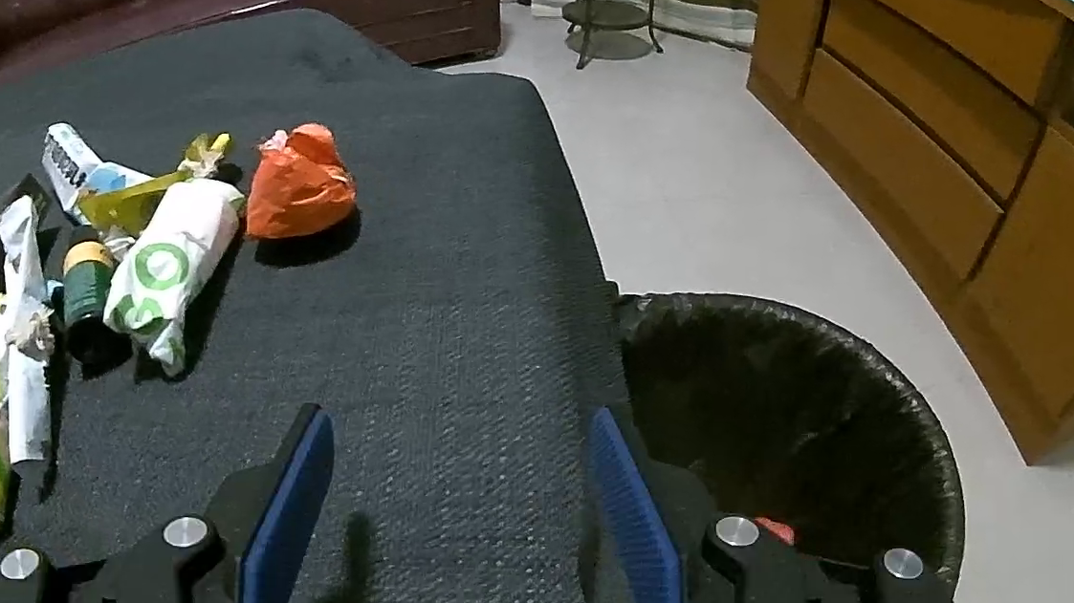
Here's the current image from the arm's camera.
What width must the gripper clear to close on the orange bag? 1.5 inches.
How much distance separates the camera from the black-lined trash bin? 12.1 inches.
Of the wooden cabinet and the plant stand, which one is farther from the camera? The plant stand.
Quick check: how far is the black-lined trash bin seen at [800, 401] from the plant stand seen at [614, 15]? 64.1 inches.
